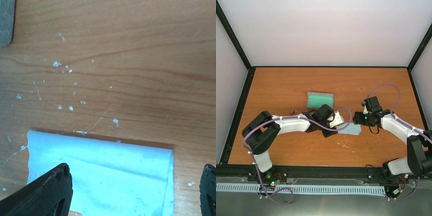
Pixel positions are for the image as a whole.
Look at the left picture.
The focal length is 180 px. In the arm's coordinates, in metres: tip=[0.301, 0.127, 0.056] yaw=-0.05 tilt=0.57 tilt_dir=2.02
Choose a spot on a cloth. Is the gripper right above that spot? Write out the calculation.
Cloth: pixel (105, 184)
Going straight down, the gripper lands at: (153, 151)
Gap right in the image ≈ -0.043 m
Gap up in the image ≈ -0.030 m
Image right, in the arm's axes = (cos(yaw), sin(yaw)) = (cos(-0.05), sin(-0.05)) = (0.999, -0.050)
Image up, in the arm's axes = (-sin(yaw), cos(yaw)) = (0.050, 0.999)
Move = gap right × image right + gap up × image up = -0.043 × (0.999, -0.050) + (-0.030) × (0.050, 0.999) = (-0.044, -0.028) m
Target = tip + move = (0.301, 0.127) + (-0.044, -0.028) = (0.257, 0.099) m
Length of the move = √((-0.044)² + (-0.028)²) = 0.052 m
Lined up (within 0.02 m)? 0.052 ≥ 0.02, so no
